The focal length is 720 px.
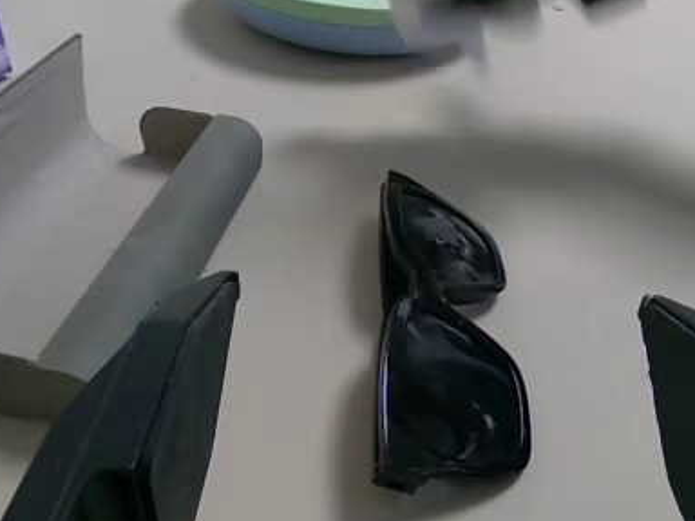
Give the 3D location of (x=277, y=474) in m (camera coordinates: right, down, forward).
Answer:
(-0.021, 0.066, 0.218)

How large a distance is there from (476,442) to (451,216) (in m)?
0.11

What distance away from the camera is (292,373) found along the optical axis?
24.9cm

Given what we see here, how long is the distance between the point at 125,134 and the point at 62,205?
0.06 m

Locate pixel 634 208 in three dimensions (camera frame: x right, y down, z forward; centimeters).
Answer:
(13.9, -2.5, 34.0)

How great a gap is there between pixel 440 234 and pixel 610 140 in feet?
0.52

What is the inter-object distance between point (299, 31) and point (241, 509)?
0.30m

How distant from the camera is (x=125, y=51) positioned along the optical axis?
426 mm

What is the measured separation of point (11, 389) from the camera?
21.6 centimetres

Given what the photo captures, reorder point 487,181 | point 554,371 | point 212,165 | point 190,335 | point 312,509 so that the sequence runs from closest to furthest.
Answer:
point 190,335 → point 312,509 → point 554,371 → point 212,165 → point 487,181

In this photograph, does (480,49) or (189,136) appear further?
(480,49)

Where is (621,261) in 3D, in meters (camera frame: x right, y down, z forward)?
(0.121, 0.001, 0.308)

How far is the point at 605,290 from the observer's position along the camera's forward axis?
0.29m

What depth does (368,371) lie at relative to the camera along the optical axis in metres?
0.25

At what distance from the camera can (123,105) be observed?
1.242ft

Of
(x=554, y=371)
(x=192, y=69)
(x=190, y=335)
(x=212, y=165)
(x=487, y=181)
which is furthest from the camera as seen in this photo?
(x=192, y=69)

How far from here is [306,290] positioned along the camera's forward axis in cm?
28.2

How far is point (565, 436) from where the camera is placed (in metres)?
0.23

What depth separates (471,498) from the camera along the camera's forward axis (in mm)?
215

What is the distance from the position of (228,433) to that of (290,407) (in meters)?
0.02

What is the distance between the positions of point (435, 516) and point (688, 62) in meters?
0.40

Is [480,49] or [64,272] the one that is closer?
[64,272]

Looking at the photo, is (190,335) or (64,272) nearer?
(190,335)
